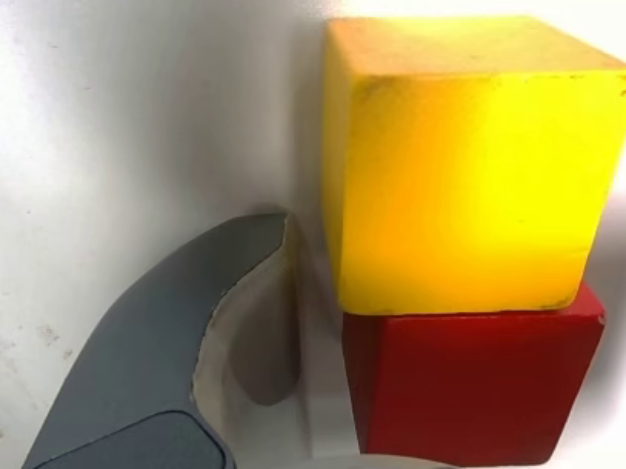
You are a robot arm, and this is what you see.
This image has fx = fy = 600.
The straight-line distance between the spot at pixel [620, 448] and the red cube located at [474, 377] is 10.9 centimetres.
By my estimate, the red cube located at [474, 377] is 10.6 centimetres from the camera.
For the spot at pixel [66, 417] versus the spot at pixel [37, 82], closer to the camera is the spot at pixel [66, 417].
The actual distance between the spot at pixel [122, 126] and the spot at pixel [537, 156] is close to 8.0 centimetres.
In camera coordinates, the spot at pixel [620, 448] has a depth of 18.3 centimetres.
The Euclidean distance from the spot at pixel [37, 82] to the spot at pixel [506, 239] measures 9.2 centimetres.
The z-distance from the camera to the spot at pixel [506, 239] is 9.4 centimetres.
The spot at pixel [173, 25] is at a depth of 11.4 centimetres.
